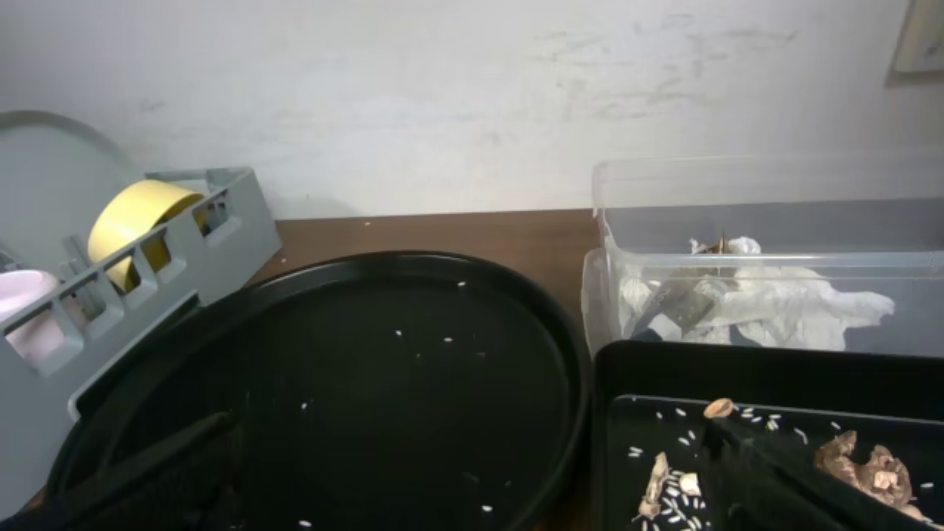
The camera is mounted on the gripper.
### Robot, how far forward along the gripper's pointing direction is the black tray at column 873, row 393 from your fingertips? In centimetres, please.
15.6 centimetres forward.

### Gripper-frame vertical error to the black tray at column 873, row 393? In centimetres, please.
Go 11.6 centimetres down.

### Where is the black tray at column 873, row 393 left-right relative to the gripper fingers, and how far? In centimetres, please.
24.2 centimetres to the right, more or less.

